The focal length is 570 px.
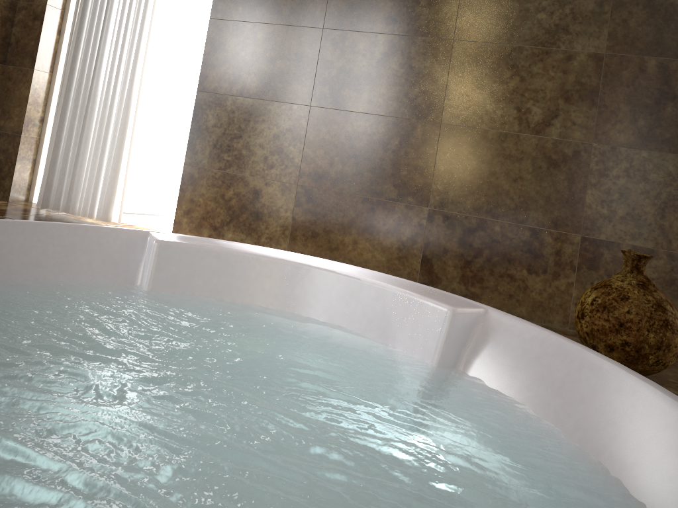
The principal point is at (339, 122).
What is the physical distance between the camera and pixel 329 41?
2576 millimetres

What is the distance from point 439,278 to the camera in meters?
2.33

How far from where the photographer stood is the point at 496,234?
228 centimetres

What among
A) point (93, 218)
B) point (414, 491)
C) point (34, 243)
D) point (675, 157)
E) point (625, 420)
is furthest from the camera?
point (93, 218)

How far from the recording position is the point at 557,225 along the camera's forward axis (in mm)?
2217

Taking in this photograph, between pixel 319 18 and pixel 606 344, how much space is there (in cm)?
178

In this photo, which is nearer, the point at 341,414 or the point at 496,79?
the point at 341,414

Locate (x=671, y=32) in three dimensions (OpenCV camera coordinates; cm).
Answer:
(126, -34, 217)

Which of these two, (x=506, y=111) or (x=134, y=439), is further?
(x=506, y=111)

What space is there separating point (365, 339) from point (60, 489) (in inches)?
33.6

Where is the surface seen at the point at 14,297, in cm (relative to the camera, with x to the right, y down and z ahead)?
(-73, 40, 129)

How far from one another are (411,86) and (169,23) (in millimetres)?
1837

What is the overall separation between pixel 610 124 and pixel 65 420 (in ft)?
6.69

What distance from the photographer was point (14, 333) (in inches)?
42.3

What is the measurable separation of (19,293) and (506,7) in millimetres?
1969

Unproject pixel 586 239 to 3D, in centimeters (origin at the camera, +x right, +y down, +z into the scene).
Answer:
(94, 44, 218)

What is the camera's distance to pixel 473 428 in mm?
989

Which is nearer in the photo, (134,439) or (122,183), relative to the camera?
(134,439)

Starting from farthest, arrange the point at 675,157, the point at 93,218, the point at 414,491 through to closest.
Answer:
the point at 93,218 → the point at 675,157 → the point at 414,491

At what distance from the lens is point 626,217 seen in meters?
2.15

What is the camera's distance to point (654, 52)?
85.8 inches

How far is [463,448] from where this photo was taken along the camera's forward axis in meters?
0.91

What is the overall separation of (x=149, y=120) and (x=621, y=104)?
2617 mm
